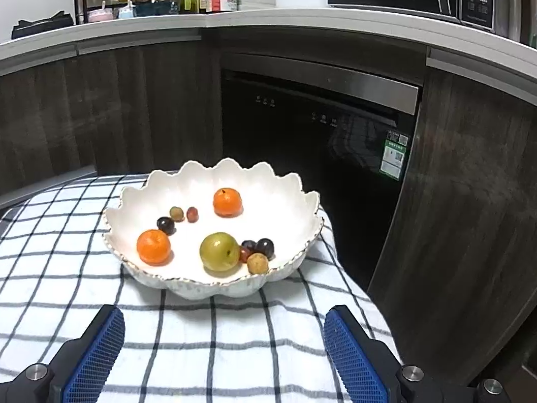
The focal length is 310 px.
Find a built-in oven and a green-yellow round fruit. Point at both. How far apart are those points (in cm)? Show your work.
Built-in oven: pixel (321, 136), depth ~ 63.3 cm
Green-yellow round fruit: pixel (219, 251), depth ~ 36.1 cm
Difference in the image plane ~ 30.5 cm
Depth difference = 63.3 - 36.1 = 27.2 cm
Total distance = sqrt(difference in the image plane**2 + depth difference**2) = sqrt(30.5**2 + 27.2**2) = 40.9 cm
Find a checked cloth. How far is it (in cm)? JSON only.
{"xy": [198, 359], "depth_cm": 28.7}
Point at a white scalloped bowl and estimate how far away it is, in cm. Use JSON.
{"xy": [285, 196], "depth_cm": 45.9}
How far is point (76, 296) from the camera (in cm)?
35.9
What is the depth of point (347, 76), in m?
0.514
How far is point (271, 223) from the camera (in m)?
0.456
